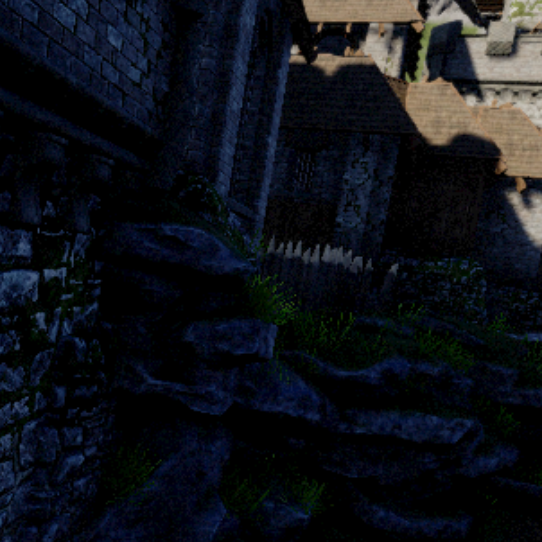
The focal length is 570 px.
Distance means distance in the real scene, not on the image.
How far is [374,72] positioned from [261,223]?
1038cm

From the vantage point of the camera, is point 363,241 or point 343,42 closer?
point 363,241

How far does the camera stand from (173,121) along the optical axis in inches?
287

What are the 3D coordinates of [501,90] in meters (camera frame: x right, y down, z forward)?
(13.79, -11.15, 40.73)

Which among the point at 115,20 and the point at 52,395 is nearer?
the point at 115,20

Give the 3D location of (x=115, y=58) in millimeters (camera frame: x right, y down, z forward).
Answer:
(-1604, -2139, 5733)

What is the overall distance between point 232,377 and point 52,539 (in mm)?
3565

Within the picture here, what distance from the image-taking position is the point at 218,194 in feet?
32.0

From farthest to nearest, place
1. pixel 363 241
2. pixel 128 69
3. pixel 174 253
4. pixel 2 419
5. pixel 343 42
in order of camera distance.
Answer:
1. pixel 343 42
2. pixel 363 241
3. pixel 174 253
4. pixel 128 69
5. pixel 2 419

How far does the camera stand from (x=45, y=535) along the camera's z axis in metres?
6.05

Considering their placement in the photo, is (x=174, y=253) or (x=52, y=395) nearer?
(x=52, y=395)

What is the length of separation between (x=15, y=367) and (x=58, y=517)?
2.31 m

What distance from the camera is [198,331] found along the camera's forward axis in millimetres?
7810

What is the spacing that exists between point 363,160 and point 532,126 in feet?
32.6

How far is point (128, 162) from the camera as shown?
652cm

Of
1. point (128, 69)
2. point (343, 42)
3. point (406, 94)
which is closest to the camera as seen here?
point (128, 69)

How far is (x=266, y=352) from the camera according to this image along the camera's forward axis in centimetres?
948

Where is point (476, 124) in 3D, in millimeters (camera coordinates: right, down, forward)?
(7270, -5346, 23889)

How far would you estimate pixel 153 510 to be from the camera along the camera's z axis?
8127 mm

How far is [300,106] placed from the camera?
70.8 ft

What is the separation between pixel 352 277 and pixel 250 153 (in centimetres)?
591

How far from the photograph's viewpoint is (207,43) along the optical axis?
963 centimetres

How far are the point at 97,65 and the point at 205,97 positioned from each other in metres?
4.36
